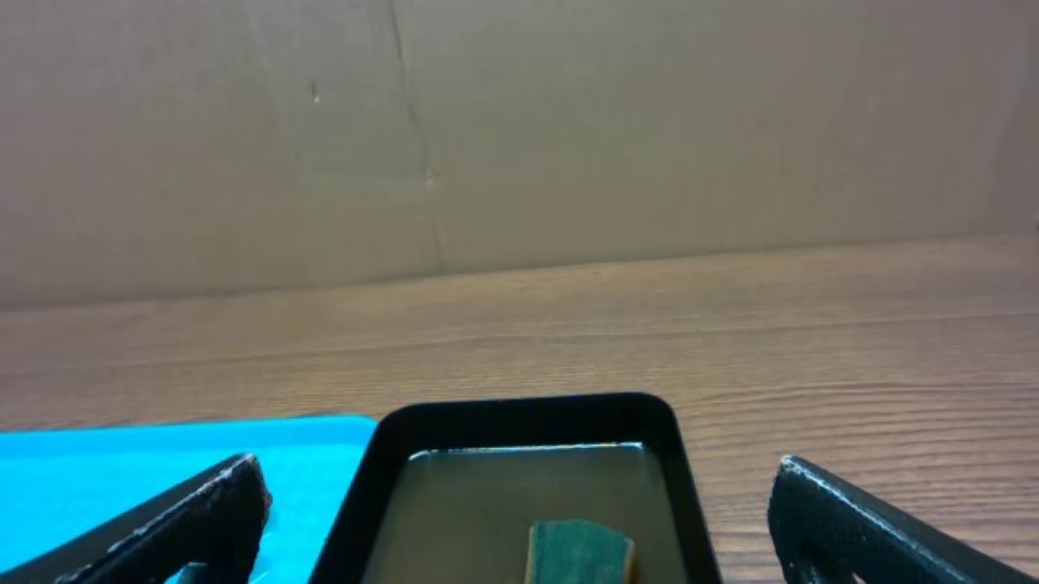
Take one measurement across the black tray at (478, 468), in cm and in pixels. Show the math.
Real size ≈ 18.8 cm
Opposite edges: (351, 488), (694, 488)
Size in pixels = 694 - 351 = 343 px
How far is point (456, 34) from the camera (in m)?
0.53
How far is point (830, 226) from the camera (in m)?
0.59
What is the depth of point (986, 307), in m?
0.45
